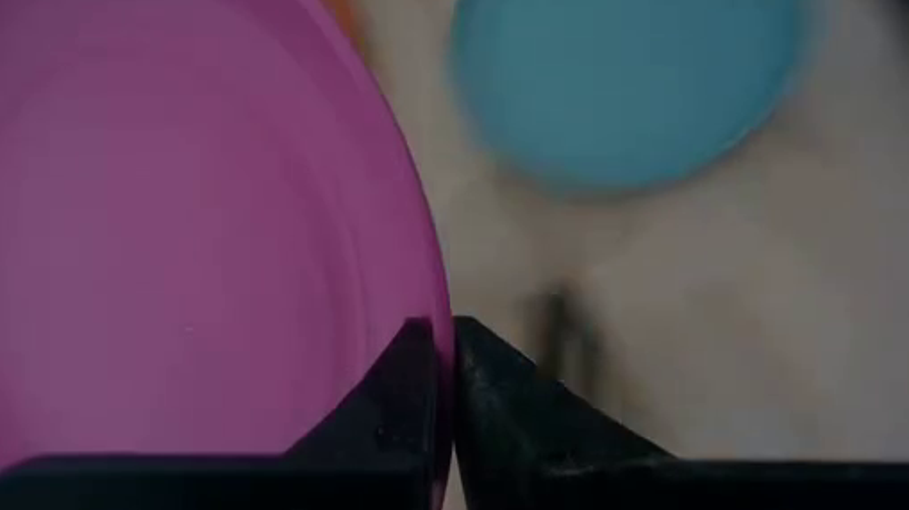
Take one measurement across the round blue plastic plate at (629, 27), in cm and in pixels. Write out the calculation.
True span ~ 18.6 cm
Edge pixels: (452, 57), (797, 57)
Apparent span = 797 - 452 = 345 px
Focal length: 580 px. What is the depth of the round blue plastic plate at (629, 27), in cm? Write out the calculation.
Distance from the camera = focal length * true span / apparent span = 580 * 18.6 / 345 = 31.3 cm
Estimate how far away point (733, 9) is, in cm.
31.0
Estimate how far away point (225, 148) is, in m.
0.136
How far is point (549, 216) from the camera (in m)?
0.326
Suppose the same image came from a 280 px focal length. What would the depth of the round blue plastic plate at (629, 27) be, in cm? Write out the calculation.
Distance from the camera = focal length * true span / apparent span = 280 * 18.6 / 345 = 15.1 cm
